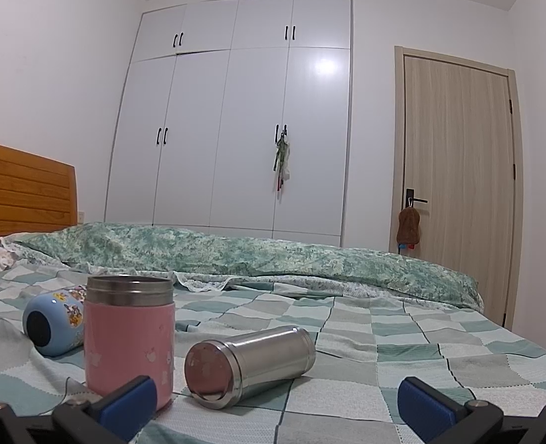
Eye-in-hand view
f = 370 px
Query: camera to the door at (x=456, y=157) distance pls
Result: Roughly 219 centimeters.
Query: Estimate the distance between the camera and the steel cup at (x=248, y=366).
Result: About 30 centimeters from the camera.
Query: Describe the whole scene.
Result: A pink container with a metallic rim stands on a checked bedspread, next to a silver cylindrical container and a light blue patterned one, both lying on their sides. Behind them is a folded green and white patterned cover, with a white wardrobe and a closed wooden door in the background. The tips of a gripper show at the bottom of the view.
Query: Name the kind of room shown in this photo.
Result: A bedroom.
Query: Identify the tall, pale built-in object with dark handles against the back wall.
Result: It is a white built-in wardrobe with several doors.
